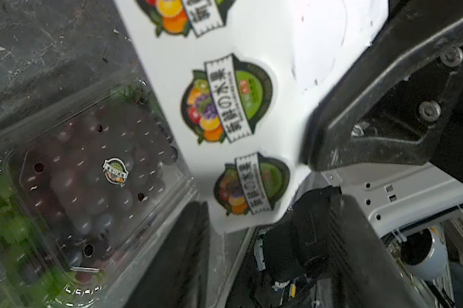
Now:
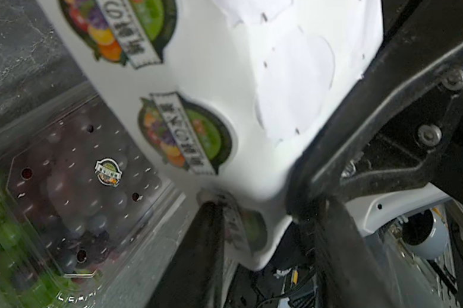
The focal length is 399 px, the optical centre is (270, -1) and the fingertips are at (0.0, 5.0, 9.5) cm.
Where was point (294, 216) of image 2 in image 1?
[311, 167]
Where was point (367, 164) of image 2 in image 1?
[374, 131]
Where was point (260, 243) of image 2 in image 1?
[279, 193]
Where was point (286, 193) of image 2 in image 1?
[305, 141]
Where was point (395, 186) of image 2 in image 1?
[398, 157]
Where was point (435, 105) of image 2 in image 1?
[435, 82]
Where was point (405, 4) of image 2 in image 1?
out of view
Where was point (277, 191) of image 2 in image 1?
[299, 138]
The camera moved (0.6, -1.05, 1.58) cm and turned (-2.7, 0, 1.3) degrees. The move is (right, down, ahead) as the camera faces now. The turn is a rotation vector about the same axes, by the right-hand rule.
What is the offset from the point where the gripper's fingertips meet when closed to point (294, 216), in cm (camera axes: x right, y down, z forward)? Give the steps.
Match in image 1: (311, 167)
Lens distortion: small
Corrected for the turn = (311, 167) rotated by (2.7, 0, -1.3) degrees = (314, 144)
Shift in y = 144 - 216 = -72 px
Pixels from centre = 144 - (-1) = 145 px
Depth = (focal length · move down - pixels from centre · move ahead) / shift = (399 · (-1.05) - 145 · 1.58) / (-72) = (-418.95 - 229.1) / (-72) = -648.05 / (-72) = 9.0 cm
Right of the camera ≈ 0.5 cm
Down from the camera ≈ 4.6 cm
From the fingertips = (right, down, depth) - fingertips = (0.5, 4.6, 9.0) - (0.0, 5.0, 9.5) = (0.5, -0.4, -0.5) cm
Between the fingers? yes
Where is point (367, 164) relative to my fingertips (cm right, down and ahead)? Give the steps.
Match in image 1: (374, 131)
Lens distortion: small
Corrected for the turn = (374, 131) rotated by (2.7, 0, -1.3) degrees = (375, 108)
Shift in y = 108 - 164 = -56 px
Pixels from centre = 108 - (-1) = 109 px
Depth = (focal length · move down - pixels from centre · move ahead) / shift = (399 · (-1.05) - 109 · 1.58) / (-56) = (-418.95 - 172.22) / (-56) = -591.17 / (-56) = 10.6 cm
Right of the camera ≈ 2.6 cm
Down from the camera ≈ 4.1 cm
From the fingertips = (right, down, depth) - fingertips = (2.6, 4.1, 10.6) - (0.0, 5.0, 9.5) = (2.6, -0.9, 1.1) cm
Between the fingers? maybe
